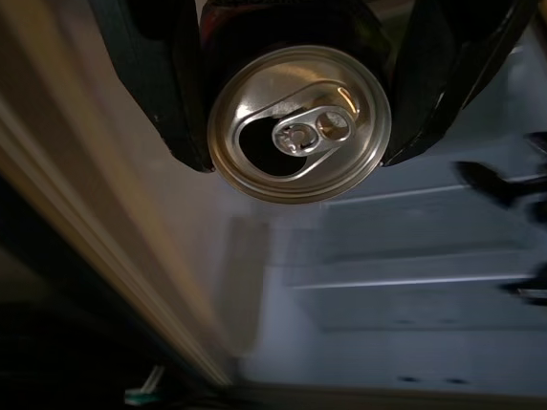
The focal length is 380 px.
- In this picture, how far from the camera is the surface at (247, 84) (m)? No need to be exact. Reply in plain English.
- The surface at (247, 84) has a depth from the camera of 0.08 m.
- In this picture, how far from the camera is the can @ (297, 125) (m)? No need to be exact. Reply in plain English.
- The can @ (297, 125) has a depth from the camera of 0.09 m.
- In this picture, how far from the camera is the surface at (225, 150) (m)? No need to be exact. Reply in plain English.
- The surface at (225, 150) has a depth from the camera of 0.09 m.
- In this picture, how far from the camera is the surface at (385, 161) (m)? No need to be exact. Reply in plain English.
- The surface at (385, 161) has a depth from the camera of 0.10 m.
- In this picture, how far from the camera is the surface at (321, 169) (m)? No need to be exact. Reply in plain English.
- The surface at (321, 169) has a depth from the camera of 0.10 m.
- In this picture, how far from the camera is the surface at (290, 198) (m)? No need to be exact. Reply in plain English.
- The surface at (290, 198) has a depth from the camera of 0.10 m.
